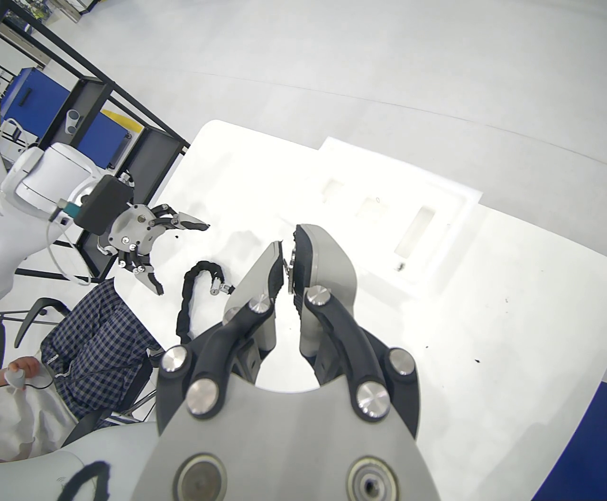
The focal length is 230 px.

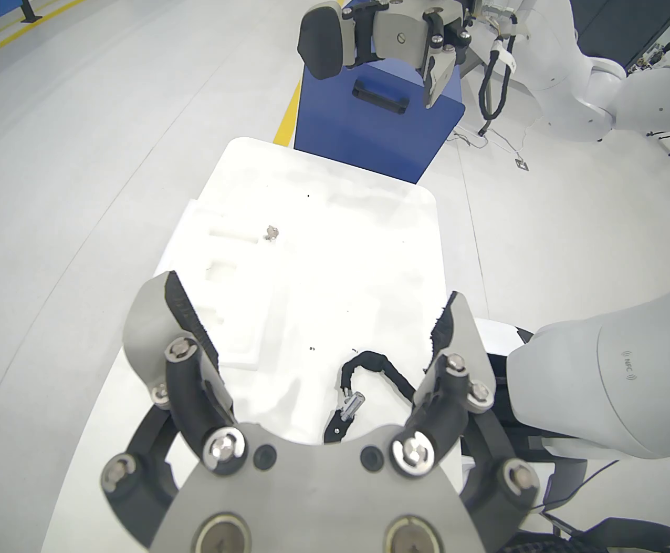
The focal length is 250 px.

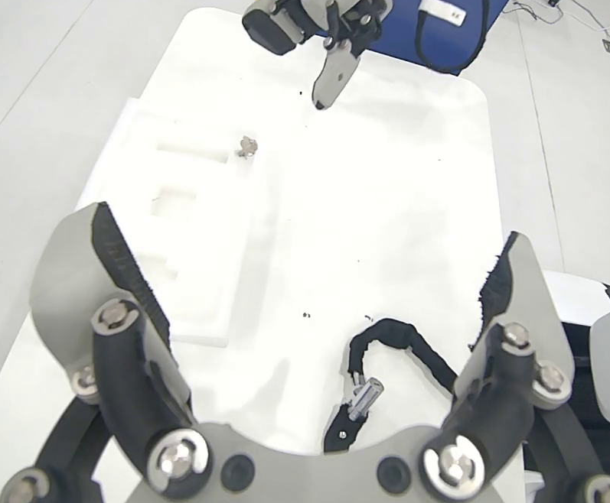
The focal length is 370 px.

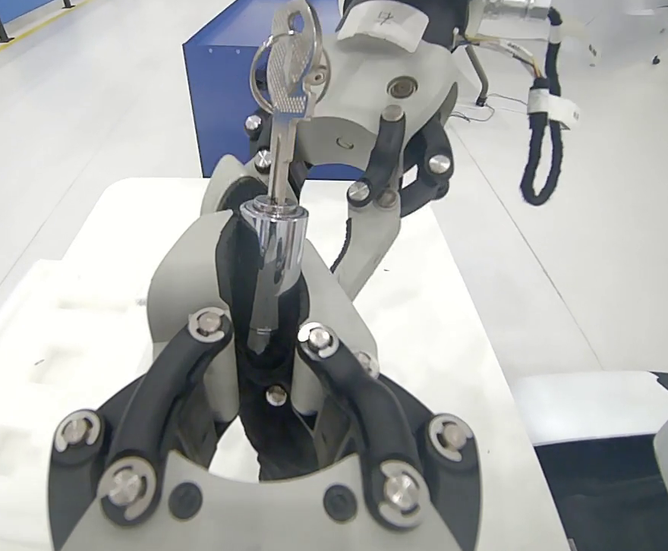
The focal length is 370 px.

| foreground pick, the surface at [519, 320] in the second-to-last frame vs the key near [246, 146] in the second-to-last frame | The surface at [519, 320] in the second-to-last frame |
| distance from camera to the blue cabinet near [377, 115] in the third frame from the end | 0.7 m |
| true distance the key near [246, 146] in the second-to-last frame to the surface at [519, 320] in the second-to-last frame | 0.5 m |
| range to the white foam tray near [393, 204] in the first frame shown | 0.4 m |
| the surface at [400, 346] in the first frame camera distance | 0.4 m |
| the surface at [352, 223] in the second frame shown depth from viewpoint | 0.6 m |
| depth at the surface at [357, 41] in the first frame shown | 1.4 m |
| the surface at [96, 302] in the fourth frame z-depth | 0.4 m |
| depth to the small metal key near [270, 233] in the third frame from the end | 0.5 m |
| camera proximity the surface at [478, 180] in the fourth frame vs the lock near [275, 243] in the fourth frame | The lock near [275, 243] in the fourth frame |
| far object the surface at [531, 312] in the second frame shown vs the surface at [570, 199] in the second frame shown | The surface at [570, 199] in the second frame shown |
